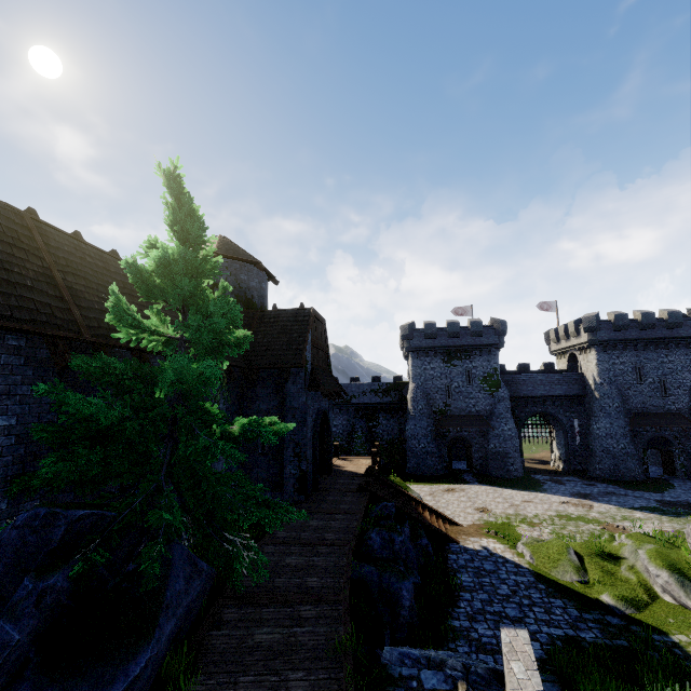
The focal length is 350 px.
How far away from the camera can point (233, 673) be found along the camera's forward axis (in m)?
5.76

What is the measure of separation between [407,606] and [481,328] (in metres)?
34.2

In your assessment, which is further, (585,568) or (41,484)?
(585,568)

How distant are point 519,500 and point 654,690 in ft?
73.7

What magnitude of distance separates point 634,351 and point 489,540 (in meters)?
33.7

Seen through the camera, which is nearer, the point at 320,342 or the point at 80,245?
the point at 80,245

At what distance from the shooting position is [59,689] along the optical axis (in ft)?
12.1

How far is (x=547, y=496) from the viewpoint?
94.3 feet

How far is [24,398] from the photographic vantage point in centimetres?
673

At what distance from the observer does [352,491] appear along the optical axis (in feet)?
53.4

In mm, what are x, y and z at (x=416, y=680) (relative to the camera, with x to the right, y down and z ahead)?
(1153, 5466, 5633)

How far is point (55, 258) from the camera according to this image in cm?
829

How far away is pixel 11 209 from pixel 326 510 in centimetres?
1319

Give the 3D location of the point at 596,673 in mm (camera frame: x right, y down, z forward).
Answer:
(5540, 7232, 7625)

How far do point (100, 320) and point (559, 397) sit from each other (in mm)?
44922

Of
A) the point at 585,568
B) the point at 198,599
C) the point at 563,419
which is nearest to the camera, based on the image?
the point at 198,599

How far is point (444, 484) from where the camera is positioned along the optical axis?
109 feet

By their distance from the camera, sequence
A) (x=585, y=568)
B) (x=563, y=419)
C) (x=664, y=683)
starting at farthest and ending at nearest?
(x=563, y=419) > (x=585, y=568) > (x=664, y=683)

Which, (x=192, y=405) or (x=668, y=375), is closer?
(x=192, y=405)

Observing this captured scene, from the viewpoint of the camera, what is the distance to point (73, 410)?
5.38 m

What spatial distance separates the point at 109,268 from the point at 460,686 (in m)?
12.6

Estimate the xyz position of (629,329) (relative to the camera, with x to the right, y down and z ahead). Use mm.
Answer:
(30519, -1679, 37062)

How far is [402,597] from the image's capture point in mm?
8828
